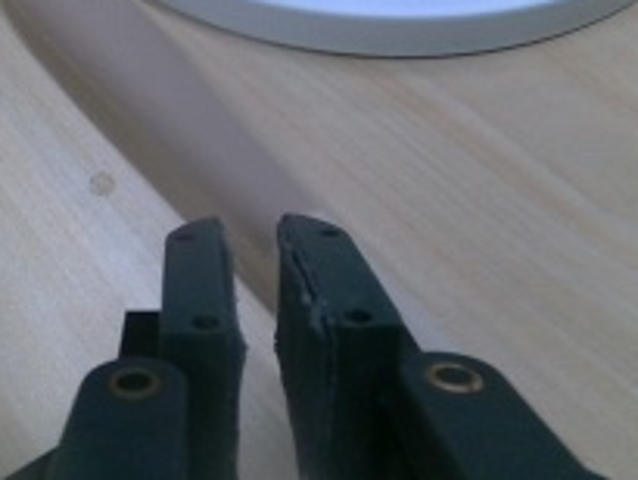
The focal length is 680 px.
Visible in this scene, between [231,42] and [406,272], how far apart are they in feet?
0.250

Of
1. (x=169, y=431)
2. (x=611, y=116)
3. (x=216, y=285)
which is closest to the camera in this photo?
(x=169, y=431)

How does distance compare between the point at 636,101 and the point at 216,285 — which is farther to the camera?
the point at 636,101

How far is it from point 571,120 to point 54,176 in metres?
0.121

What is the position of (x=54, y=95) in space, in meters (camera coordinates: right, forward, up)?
(-0.066, 0.161, 0.036)

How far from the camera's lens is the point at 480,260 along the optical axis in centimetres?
14.9

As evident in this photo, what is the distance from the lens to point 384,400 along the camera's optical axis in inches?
3.10

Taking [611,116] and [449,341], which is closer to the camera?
[449,341]

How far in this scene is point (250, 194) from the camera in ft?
0.432

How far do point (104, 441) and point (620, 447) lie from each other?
104 mm

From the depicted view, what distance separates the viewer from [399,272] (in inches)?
5.72

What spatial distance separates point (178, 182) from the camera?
0.494 feet

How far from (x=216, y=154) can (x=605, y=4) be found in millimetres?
110

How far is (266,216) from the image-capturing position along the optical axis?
0.127m

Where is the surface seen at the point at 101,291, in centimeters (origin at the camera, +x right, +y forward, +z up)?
(-4.5, 13.6, -1.1)

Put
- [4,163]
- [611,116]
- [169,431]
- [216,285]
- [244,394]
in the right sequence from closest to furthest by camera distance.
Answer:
[169,431], [216,285], [244,394], [4,163], [611,116]

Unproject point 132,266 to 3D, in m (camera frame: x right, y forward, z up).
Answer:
(-0.040, 0.139, -0.006)

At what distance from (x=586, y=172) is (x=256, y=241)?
0.080m

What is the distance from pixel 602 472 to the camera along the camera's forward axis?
0.425 ft

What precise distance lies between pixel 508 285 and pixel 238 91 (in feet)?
0.249

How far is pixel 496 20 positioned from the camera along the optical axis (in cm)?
17.2

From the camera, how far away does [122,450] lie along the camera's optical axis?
5.8 centimetres

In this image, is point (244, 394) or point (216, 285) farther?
point (244, 394)
